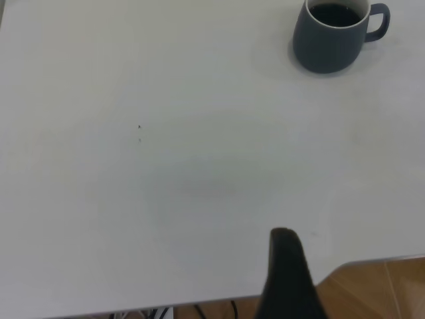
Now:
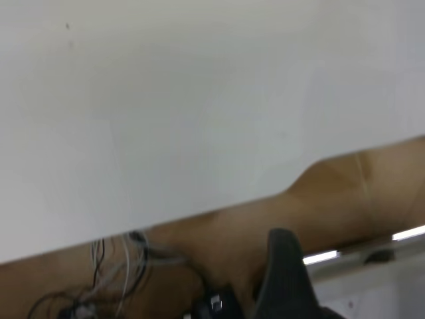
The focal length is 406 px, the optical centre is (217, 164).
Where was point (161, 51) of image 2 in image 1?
[212, 148]
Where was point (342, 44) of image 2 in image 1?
[374, 160]
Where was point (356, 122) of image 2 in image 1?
[386, 231]
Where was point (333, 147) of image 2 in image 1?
[363, 252]
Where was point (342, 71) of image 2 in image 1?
[373, 183]
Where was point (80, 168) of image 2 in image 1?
[123, 239]
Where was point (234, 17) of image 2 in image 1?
[278, 128]
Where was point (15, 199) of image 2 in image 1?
[60, 260]
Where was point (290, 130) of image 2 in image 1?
[321, 229]
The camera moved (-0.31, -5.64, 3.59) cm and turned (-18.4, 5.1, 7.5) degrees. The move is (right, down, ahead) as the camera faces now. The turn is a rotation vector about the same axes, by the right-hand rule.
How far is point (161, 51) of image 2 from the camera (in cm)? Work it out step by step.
Same point in image 1: (212, 148)
Lens distortion: small
Corrected for the turn = (212, 148) rotated by (18.4, -5.1, -7.5) degrees = (163, 14)
Shift in y = 14 − 51 = -37 px
Pixels from centre = 14 − 164 = -150 px
Depth = (focal length × move down − pixels from centre × move ahead) / shift = (406 × (-5.64) − (-150) × 3.59) / (-37) = (-2289.84 − (-538.5)) / (-37) = -1751.34 / (-37) = 47.3 cm
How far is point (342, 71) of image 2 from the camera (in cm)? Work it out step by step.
Same point in image 1: (373, 183)
Lens distortion: small
Corrected for the turn = (373, 183) rotated by (18.4, -5.1, -7.5) degrees = (331, 32)
Shift in y = 32 − 71 = -39 px
Pixels from centre = 32 − 164 = -132 px
Depth = (focal length × move down − pixels from centre × move ahead) / shift = (406 × (-5.64) − (-132) × 3.59) / (-39) = (-2289.84 − (-473.88)) / (-39) = -1815.96 / (-39) = 46.6 cm
